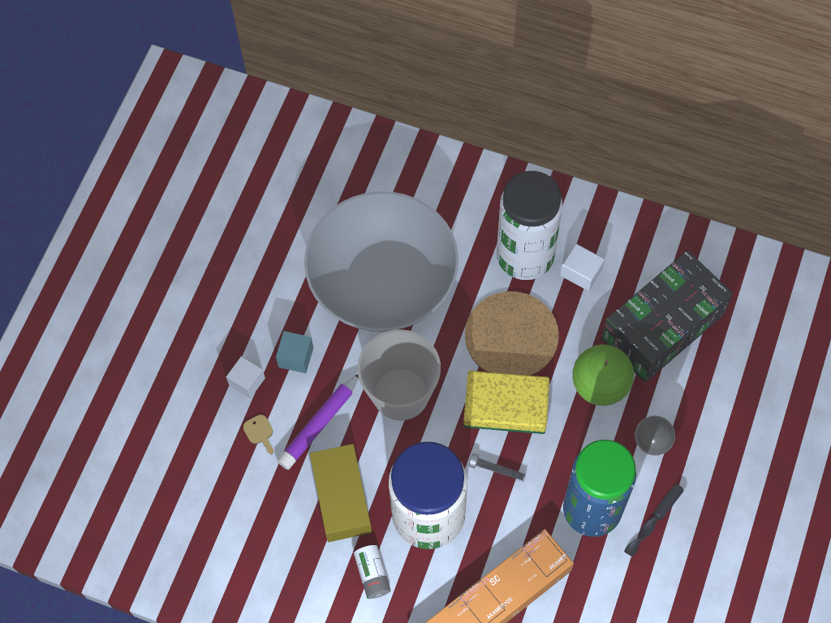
Camera-to-surface at (791, 143) range?
6.4 feet

Is the key at (259, 431) at less than 10 feet from the camera? (Y/N)
Y

What's the straight distance from the cup at (399, 372) over to the jar at (428, 495)?
0.8 feet

Along the viewing direction, how far away is the surface at (15, 69)?
9.2 feet

Give an estimate of the distance between the key at (259, 431) and the surface at (404, 64).
2.2 feet

Quick one: depth of the sponge at (506, 401)?
5.4 feet

